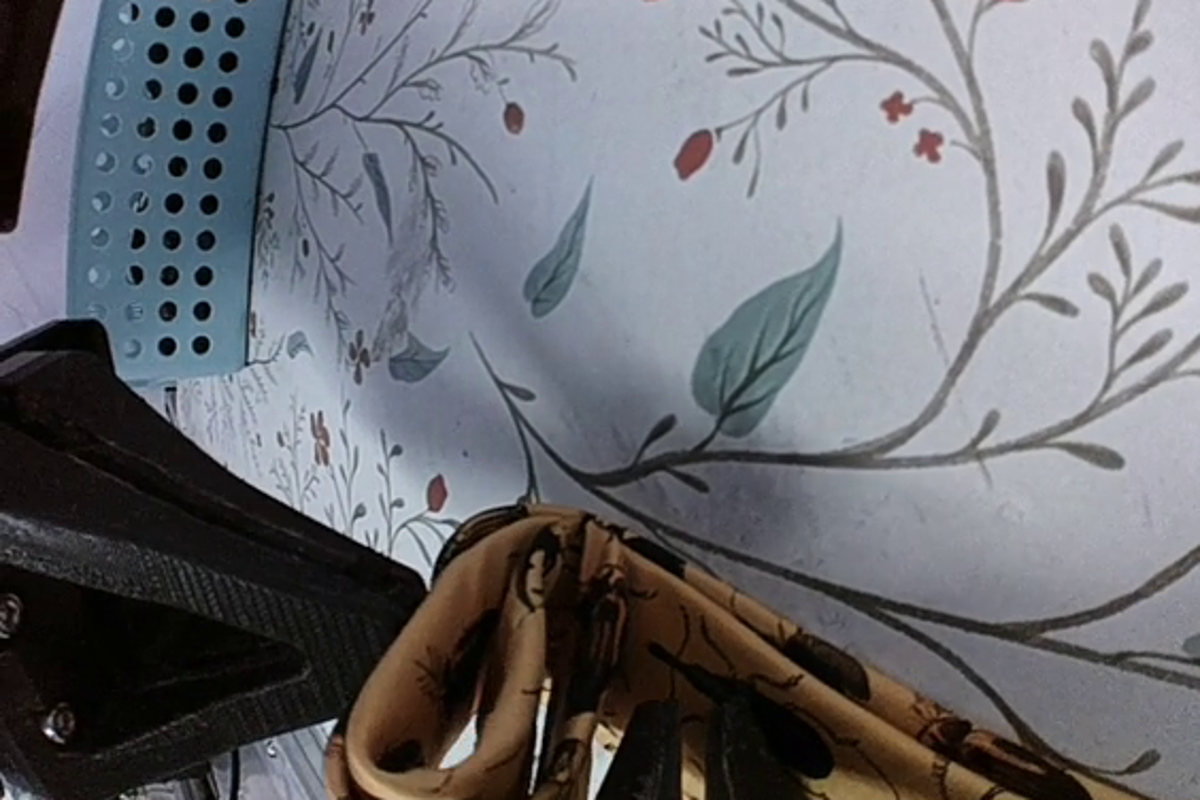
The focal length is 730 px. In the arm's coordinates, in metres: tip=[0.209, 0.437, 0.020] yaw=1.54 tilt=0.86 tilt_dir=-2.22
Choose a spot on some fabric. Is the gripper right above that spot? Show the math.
Fabric: at (550, 594)
Going straight down, the gripper lands at: (694, 726)
Gap right in the image ~ -0.015 m
Gap up in the image ~ 0.020 m
Image right, in the arm's axes = (cos(yaw), sin(yaw)) = (cos(1.54), sin(1.54)) = (0.031, 1.000)
Image up, in the arm's axes = (-sin(yaw), cos(yaw)) = (-1.000, 0.031)
Move = gap right * image right + gap up * image up = -0.015 * (0.031, 1.000) + 0.020 * (-1.000, 0.031) = (-0.020, -0.014) m
Goal = tip + move = (0.209, 0.437) + (-0.020, -0.014) = (0.189, 0.423) m
Length of the move = sqrt((-0.020)**2 + (-0.014)**2) = 0.024 m
Lined up (within 0.02 m)? 0.024 >= 0.02, so no
